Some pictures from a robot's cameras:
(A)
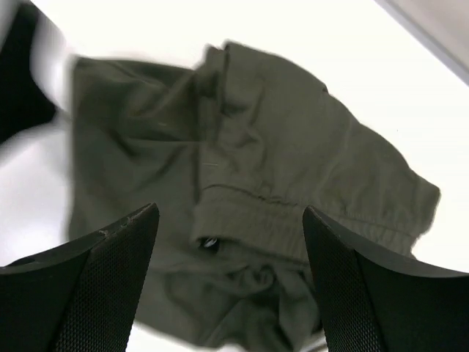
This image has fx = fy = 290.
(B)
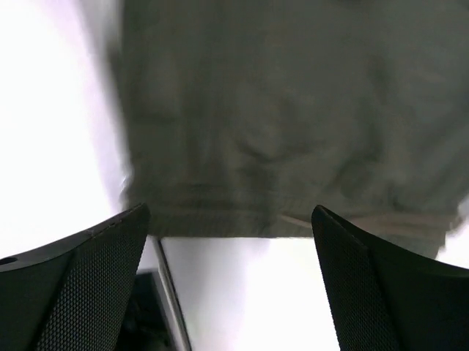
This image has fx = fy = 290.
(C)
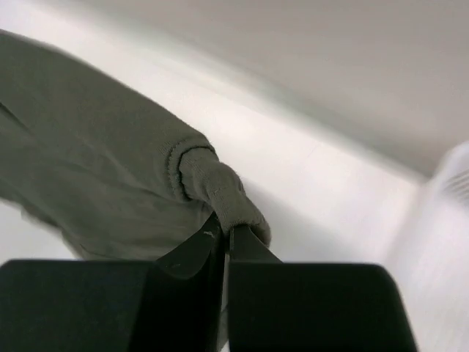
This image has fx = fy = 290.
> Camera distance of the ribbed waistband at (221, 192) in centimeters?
I'd estimate 13.5 centimeters.
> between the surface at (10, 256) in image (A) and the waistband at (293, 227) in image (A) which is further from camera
It would be the surface at (10, 256) in image (A).
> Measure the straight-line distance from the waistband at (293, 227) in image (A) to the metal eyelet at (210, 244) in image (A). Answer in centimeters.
I get 7.1 centimeters.
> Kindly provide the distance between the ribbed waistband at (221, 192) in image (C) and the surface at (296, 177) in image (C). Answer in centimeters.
35.5 centimeters or so.
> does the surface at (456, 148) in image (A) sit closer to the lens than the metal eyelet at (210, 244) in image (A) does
No.
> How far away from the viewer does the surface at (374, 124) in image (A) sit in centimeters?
I'd say 31.9 centimeters.
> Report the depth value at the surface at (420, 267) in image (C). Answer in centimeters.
Its depth is about 44.1 centimeters.
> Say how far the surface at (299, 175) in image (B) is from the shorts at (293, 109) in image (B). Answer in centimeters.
Around 6.6 centimeters, point to point.
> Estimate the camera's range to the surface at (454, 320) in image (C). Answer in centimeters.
Roughly 42.6 centimeters from the viewpoint.
